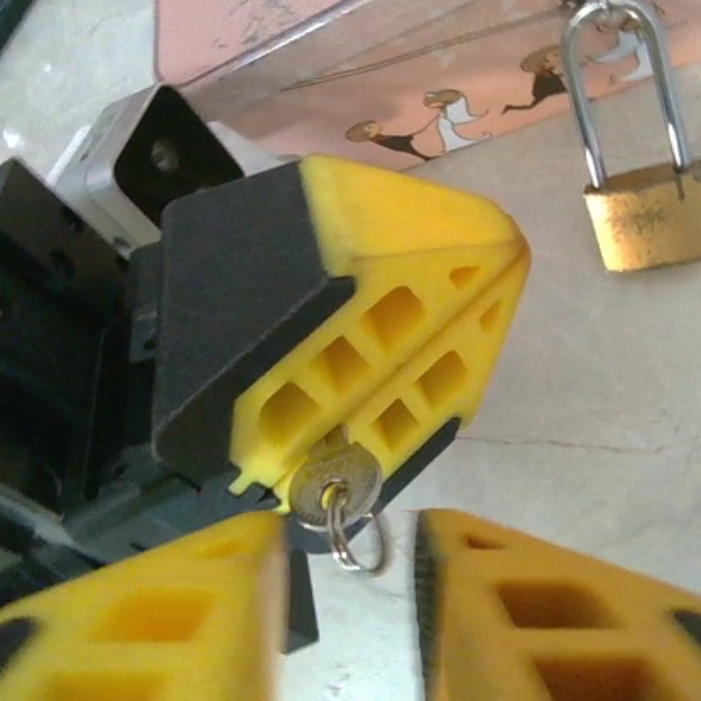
Are the gripper's fingertips right or left of the padlock from this viewpoint?
1. left
2. right
1.
Left or right: which way does the pink tin located at <374, 26> travel to reach the padlock in this shot?
1. right
2. left
1.
Which vertical direction in the frame moves the gripper toward the padlock?
1. up
2. down
1.
Does a 40 mm forward stroke of the gripper carry the fingertips past the padlock?
1. No
2. Yes
1.
To reach the pink tin located at <374, 26>, which vertical direction in the picture must the padlock travel?
1. down
2. up
2.
